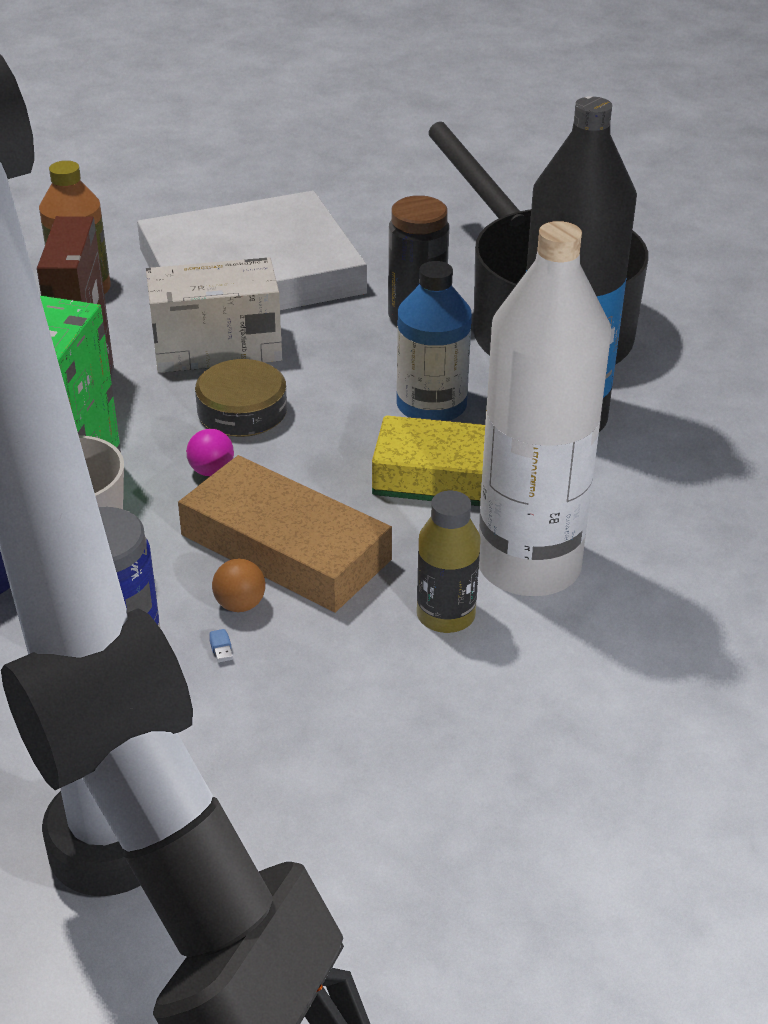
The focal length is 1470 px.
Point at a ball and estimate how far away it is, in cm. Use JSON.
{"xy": [238, 585], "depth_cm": 115.7}
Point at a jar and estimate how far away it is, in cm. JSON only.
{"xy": [414, 244], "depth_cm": 143.6}
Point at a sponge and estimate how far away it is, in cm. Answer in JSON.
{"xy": [428, 458], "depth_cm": 127.9}
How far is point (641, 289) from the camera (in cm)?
143.5
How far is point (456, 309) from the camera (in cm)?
132.4
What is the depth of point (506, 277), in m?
1.541
